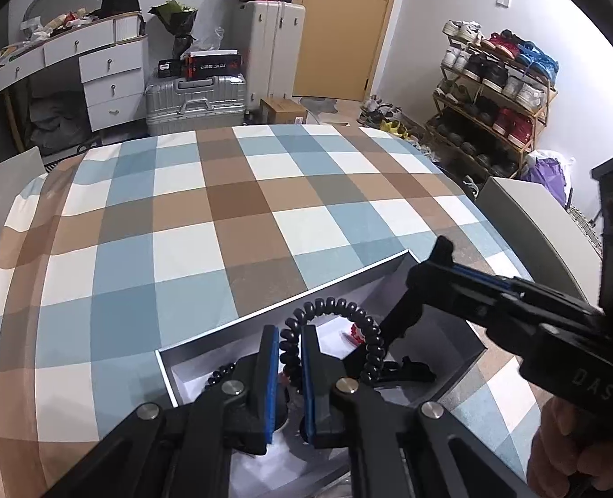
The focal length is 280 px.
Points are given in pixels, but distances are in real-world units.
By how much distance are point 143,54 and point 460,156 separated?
5.857 ft

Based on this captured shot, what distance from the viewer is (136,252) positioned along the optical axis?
224 millimetres

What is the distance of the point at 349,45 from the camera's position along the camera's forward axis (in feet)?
5.620

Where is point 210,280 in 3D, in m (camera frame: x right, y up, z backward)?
(-0.081, -0.026, -0.221)

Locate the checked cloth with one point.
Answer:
(222, 211)

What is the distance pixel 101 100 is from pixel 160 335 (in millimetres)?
1488

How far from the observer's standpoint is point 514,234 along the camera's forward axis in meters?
0.373

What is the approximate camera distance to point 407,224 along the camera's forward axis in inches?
12.83

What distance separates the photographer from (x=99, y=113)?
3.314 feet

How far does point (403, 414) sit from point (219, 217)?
253 mm

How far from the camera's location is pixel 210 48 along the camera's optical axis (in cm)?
112.7

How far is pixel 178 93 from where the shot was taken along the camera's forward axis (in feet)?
3.196

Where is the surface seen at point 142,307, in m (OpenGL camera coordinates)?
(-0.132, -0.046, -0.190)

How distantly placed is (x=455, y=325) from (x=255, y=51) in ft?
4.843

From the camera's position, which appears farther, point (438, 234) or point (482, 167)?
point (482, 167)

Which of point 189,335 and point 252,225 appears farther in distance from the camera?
point 252,225

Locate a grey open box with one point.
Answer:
[288,313]

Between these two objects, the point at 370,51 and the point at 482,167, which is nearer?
the point at 482,167

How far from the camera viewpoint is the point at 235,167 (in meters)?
0.342

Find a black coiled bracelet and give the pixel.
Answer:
[359, 319]
